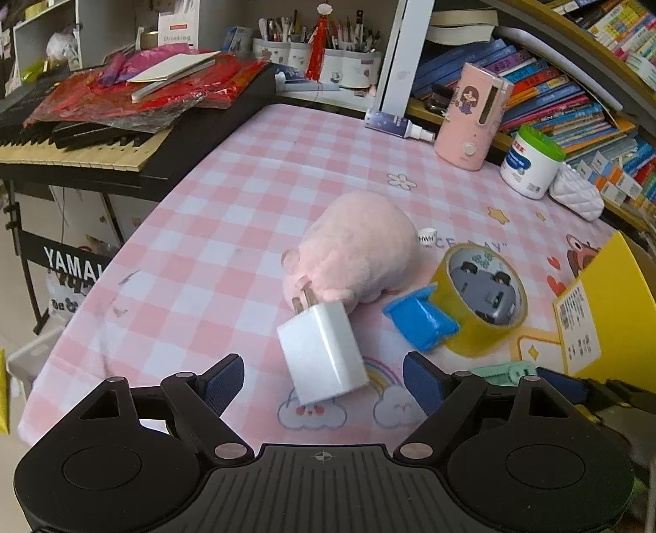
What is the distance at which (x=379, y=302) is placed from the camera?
0.26 meters

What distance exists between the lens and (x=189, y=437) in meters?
0.07

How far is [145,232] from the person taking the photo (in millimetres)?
268

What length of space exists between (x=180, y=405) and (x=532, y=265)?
392 mm

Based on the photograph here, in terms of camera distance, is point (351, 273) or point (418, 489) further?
point (351, 273)

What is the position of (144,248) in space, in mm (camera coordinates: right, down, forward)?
(-167, -18, 256)

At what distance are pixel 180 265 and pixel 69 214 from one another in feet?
3.78

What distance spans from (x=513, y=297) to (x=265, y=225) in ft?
0.75

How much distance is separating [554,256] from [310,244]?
0.35m

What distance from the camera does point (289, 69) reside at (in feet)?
1.97

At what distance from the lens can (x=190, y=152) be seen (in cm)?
34.6

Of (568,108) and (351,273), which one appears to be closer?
(351,273)

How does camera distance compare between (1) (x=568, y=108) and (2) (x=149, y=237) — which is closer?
(2) (x=149, y=237)

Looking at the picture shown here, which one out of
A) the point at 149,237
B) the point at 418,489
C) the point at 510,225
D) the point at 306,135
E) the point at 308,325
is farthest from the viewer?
the point at 306,135

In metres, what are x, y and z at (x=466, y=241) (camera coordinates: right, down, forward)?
(0.157, -0.030, 0.334)

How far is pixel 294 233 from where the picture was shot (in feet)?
0.97

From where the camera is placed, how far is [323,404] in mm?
193

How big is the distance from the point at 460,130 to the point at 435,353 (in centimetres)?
35.8

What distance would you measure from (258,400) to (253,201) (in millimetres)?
204

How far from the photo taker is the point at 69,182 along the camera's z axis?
0.34 metres

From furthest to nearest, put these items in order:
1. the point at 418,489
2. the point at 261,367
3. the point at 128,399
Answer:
the point at 261,367, the point at 128,399, the point at 418,489

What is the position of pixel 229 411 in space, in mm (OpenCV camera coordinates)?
(-62, 91, 179)

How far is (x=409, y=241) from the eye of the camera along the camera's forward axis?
0.733 feet
